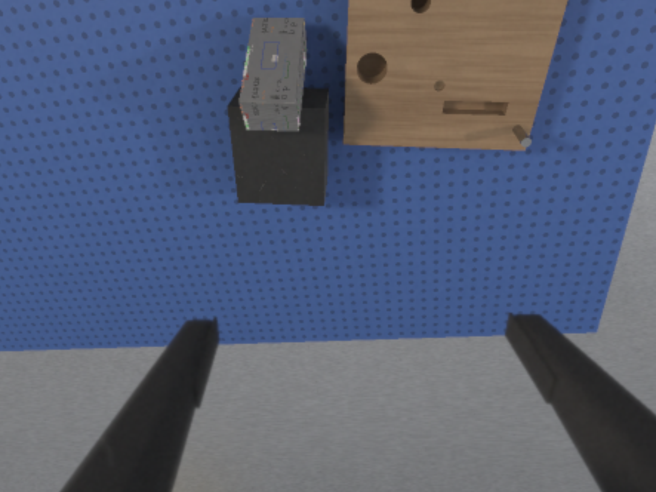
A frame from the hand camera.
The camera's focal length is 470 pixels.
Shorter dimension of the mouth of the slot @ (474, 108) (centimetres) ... 1.1 centimeters
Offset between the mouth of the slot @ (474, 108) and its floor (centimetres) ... 1.1 centimeters
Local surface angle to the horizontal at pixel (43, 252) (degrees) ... 0 deg
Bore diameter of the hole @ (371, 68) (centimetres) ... 2.4 centimeters
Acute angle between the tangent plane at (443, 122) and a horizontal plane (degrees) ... 1 deg
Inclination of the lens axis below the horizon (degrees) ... 54 deg
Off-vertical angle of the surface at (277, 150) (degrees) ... 90 deg
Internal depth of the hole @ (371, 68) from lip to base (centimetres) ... 2.0 centimeters
